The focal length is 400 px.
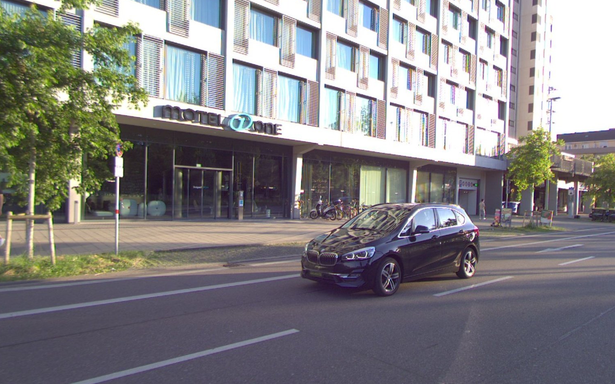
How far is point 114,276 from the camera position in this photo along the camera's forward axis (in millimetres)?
8246

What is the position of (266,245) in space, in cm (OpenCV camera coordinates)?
(-133, 169, 1316)

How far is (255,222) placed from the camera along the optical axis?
19.6 metres

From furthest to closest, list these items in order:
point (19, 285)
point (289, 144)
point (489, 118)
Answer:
point (489, 118), point (289, 144), point (19, 285)

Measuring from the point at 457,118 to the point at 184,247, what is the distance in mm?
25899

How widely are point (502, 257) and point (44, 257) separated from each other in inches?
465

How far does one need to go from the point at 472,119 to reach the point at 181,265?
2973 centimetres

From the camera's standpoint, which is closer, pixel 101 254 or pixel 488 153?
pixel 101 254

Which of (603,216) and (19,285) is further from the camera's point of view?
(603,216)

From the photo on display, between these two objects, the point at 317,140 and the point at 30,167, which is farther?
the point at 317,140

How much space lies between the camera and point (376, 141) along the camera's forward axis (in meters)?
25.4

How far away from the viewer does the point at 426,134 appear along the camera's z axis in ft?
96.4

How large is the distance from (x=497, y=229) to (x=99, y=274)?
21.1 metres

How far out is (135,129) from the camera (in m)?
18.4

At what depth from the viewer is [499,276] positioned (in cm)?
851

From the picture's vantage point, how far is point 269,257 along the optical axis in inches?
440

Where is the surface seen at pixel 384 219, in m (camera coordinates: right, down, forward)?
(1.69, 0.59, 8.87)

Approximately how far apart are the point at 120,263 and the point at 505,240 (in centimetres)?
1510

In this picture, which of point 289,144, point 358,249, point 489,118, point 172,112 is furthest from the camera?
point 489,118

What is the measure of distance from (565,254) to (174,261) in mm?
11624

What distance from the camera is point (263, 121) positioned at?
19.9 metres

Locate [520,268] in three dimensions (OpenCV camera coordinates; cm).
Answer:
(511, 177, 956)

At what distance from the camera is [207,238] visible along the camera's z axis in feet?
44.8
